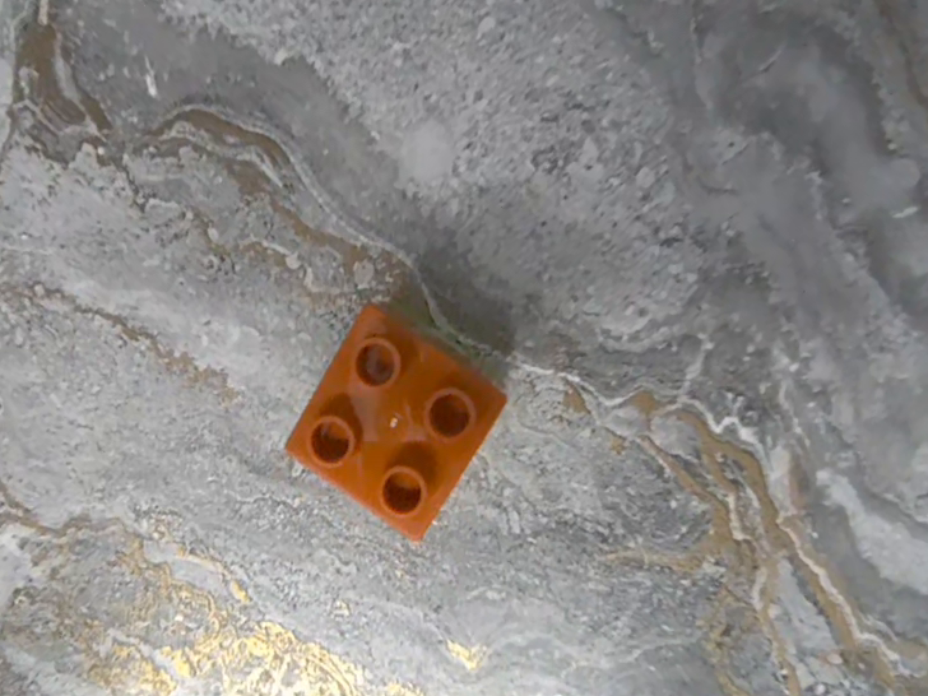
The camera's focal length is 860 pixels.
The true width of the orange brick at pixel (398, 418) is 3 centimeters.
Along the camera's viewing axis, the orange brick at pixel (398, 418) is 16 centimeters out.
